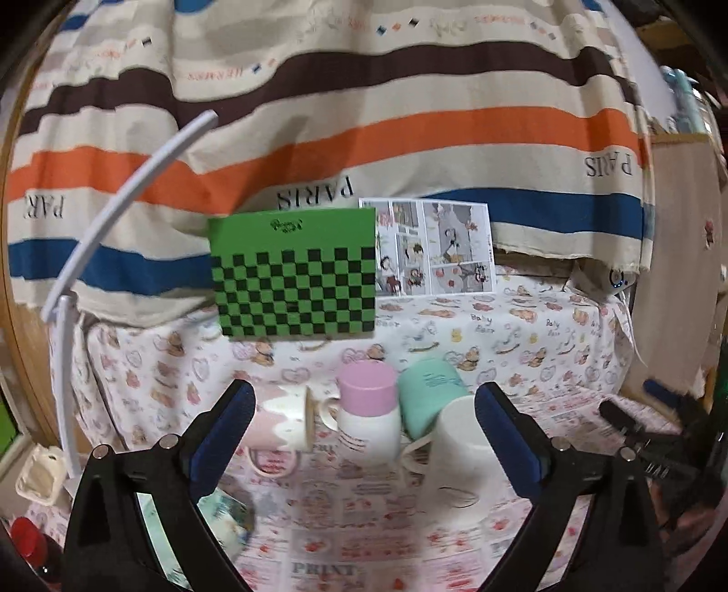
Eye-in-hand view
Camera distance of point 274,384 (mm)? -> 309 mm.
The plain white ceramic cup located at 460,449 vs point 180,483: is the first one farther from the camera? -> Yes.
Which one is closer to the lens, point 268,526 or point 553,167, in this image? -> Point 268,526.
